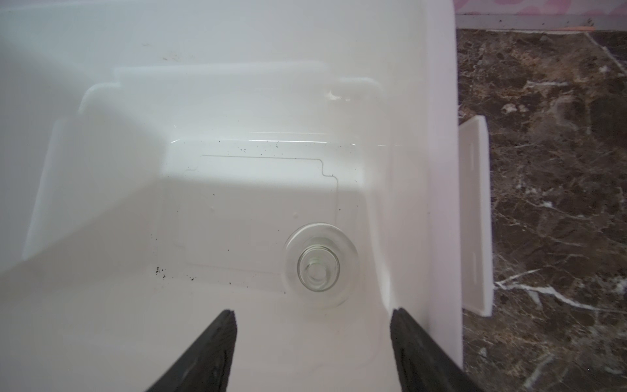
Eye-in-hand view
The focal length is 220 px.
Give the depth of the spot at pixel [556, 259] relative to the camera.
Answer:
9.2 inches.
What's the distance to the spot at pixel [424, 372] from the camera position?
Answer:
2.7 inches.
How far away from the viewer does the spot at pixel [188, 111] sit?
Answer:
9.8 inches.
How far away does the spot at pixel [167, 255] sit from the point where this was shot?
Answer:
11.2 inches.
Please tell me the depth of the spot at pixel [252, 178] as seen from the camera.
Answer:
11.2 inches.
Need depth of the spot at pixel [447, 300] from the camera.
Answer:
3.6 inches.
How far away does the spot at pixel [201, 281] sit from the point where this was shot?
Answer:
10.8 inches.
